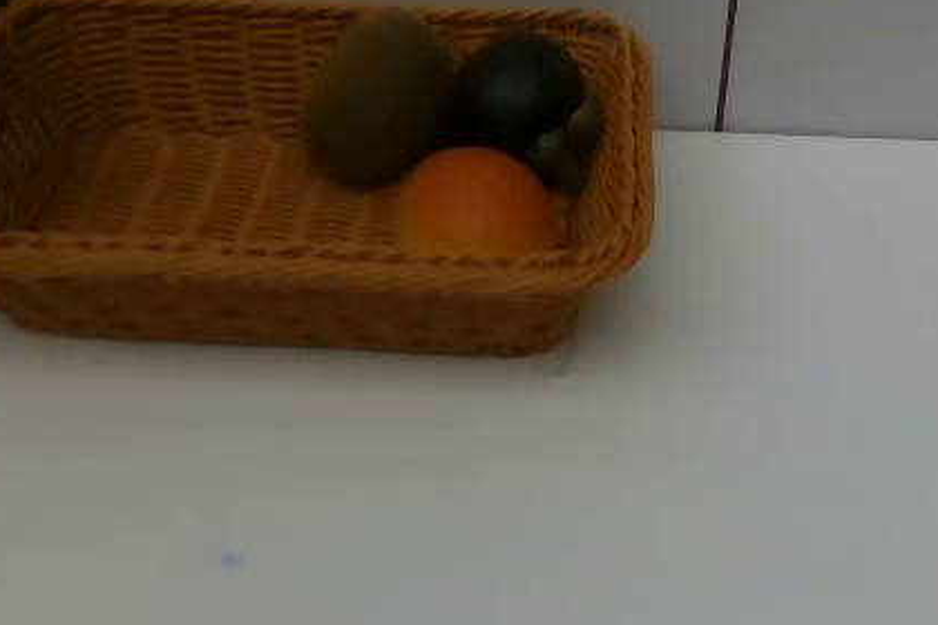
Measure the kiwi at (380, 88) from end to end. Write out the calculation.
Physical size ≈ 8.8 cm
Opposite edges: (348, 186), (406, 12)
Size in pixels = √((406 - 348)² + (186 - 12)²) = 183 px
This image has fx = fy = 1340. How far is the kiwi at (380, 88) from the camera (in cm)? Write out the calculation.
Depth = focal length × physical size / size in pixels = 1340 × 8.8 / 183 = 64.4 cm
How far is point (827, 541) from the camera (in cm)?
53.5
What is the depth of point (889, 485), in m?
0.557
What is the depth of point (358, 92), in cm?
65.4
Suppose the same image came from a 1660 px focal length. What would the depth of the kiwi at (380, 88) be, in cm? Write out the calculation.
Depth = focal length × physical size / size in pixels = 1660 × 8.8 / 183 = 79.8 cm
